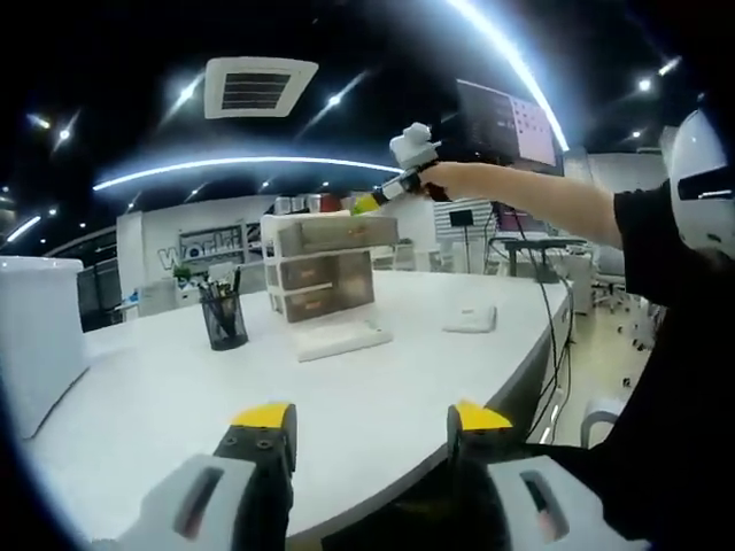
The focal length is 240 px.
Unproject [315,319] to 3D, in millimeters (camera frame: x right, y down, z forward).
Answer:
(-123, 63, 512)

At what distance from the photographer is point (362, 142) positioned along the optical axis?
3539 millimetres

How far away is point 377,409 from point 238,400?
15.8 cm

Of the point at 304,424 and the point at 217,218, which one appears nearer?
the point at 304,424

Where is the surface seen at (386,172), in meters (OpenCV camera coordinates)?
(0.333, -2.757, 5.184)

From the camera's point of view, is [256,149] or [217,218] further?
[217,218]

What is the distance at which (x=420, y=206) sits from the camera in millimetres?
5579

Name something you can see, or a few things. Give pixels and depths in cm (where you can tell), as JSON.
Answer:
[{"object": "white desk", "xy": [172, 402]}, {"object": "white bin", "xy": [40, 333]}, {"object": "dark mesh pen cup", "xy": [222, 316]}, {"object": "flat white keyboard-like slab", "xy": [341, 336], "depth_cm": 36.4}]

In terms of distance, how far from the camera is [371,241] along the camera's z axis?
0.47 metres

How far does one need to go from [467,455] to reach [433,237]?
5.75 m

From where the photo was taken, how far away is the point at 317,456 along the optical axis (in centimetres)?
14.9

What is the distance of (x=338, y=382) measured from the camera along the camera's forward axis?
260 millimetres

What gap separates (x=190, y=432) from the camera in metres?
0.16

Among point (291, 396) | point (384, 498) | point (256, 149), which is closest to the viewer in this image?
point (384, 498)

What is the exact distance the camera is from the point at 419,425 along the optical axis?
0.18m

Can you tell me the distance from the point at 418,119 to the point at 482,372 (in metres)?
3.81

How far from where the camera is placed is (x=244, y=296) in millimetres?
992

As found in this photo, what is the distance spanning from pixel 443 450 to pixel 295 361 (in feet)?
0.80
